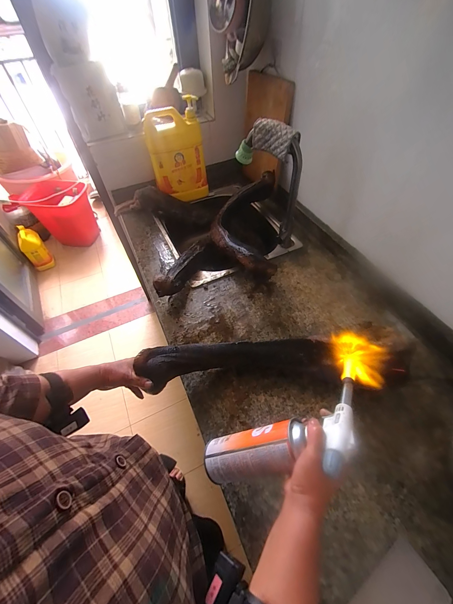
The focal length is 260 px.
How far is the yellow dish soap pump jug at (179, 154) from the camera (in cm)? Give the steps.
Opposite edges: (183, 95), (197, 200)
True span ≈ 38.3 cm
Apparent span = √((197 − 183)² + (200 − 95)²) = 106 px
Depth = focal length × true span ÷ apparent span = 260 × 38.3 ÷ 106 = 93.9 cm
